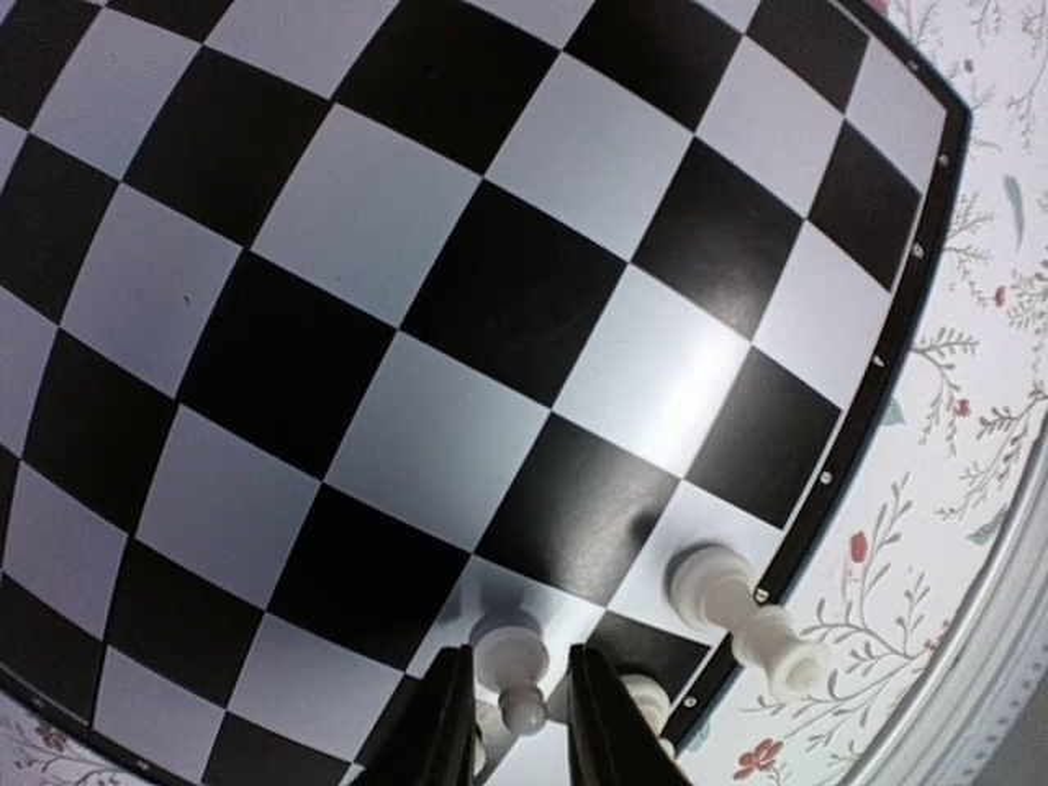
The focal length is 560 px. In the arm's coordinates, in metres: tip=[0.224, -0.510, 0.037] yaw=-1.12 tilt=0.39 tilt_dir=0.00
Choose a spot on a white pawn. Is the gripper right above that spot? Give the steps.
White pawn: at (513, 654)
Where the gripper would land: (521, 668)
Error right in the image ≈ 0.000 m
Error up in the image ≈ -0.001 m
Image right, in the arm's axes = (cos(yaw), sin(yaw)) = (cos(-1.12), sin(-1.12)) = (0.436, -0.900)
Image up, in the arm's axes = (-sin(yaw), cos(yaw)) = (0.900, 0.436)
Move = error right × image right + error up × image up = 0.000 × (0.436, -0.900) + (-0.001) × (0.900, 0.436) = (-0.001, 0.000) m
Goal = tip + move = (0.224, -0.510) + (-0.001, 0.000) = (0.223, -0.510) m
Length of the move = √((-0.001)² + 0.000²) = 0.001 m
Lined up (within 0.02 m)? 0.001 < 0.02, so yes
